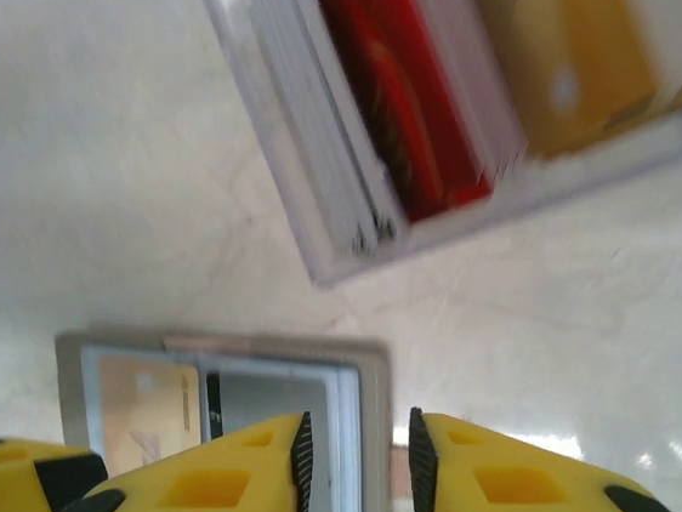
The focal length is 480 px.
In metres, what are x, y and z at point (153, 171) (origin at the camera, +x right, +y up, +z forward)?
(-0.082, 0.037, 0.211)

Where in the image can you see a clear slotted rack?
(322,239)

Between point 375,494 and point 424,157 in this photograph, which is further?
point 375,494

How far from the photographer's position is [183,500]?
70 mm

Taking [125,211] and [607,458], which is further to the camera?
[125,211]

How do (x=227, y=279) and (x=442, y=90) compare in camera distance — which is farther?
(x=227, y=279)

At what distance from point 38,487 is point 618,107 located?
0.208 m

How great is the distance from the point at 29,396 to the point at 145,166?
14.2 centimetres

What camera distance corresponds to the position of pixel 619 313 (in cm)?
16.0

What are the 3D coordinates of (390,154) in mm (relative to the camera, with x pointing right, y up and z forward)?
(14, 29, 137)

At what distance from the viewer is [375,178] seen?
0.122m

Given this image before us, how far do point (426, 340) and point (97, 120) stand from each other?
174 mm

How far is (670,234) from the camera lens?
153 millimetres

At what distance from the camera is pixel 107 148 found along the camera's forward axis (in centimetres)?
21.7

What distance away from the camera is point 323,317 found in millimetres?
194

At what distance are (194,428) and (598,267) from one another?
17.4 cm

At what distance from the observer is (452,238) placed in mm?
175

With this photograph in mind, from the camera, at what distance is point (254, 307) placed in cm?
20.4
